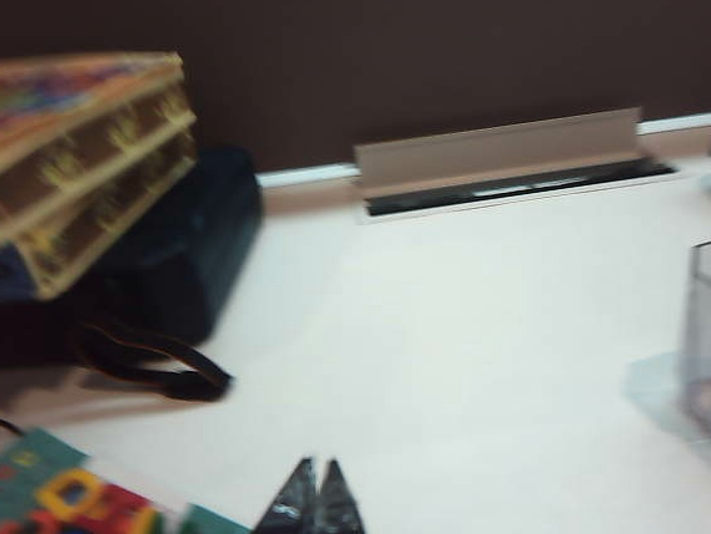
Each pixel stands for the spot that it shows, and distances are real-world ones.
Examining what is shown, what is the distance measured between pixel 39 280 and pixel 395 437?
25.9 cm

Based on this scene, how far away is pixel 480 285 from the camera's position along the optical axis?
50.1cm

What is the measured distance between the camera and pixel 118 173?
0.471 m

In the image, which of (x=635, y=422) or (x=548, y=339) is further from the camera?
(x=548, y=339)

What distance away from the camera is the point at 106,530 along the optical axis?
0.948 feet

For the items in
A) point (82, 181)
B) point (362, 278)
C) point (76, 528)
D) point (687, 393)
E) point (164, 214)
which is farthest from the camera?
point (362, 278)

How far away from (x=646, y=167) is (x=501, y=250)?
27.2 cm

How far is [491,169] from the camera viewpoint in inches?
28.72

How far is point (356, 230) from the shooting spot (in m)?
0.626

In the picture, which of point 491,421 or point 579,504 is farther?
point 491,421

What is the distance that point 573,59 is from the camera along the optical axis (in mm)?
708

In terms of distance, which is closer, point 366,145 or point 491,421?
point 491,421

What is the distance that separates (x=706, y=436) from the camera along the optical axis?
332 millimetres

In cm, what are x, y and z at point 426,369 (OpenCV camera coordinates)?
(5.2, 7.5, 41.7)

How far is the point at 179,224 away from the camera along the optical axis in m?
0.471

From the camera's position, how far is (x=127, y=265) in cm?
42.5

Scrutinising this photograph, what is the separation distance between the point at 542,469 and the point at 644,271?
24.3 cm

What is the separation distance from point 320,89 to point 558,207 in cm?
32.1

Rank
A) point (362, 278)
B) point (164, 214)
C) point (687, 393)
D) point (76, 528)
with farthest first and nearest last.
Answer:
point (362, 278) → point (164, 214) → point (687, 393) → point (76, 528)

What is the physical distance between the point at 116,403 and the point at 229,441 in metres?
0.107

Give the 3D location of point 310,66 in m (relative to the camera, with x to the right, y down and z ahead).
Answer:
(-0.054, -0.244, 0.688)

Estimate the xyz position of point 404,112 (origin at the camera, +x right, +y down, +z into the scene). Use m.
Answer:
(0.063, -0.200, 0.726)

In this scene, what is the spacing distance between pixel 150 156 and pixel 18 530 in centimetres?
32.3
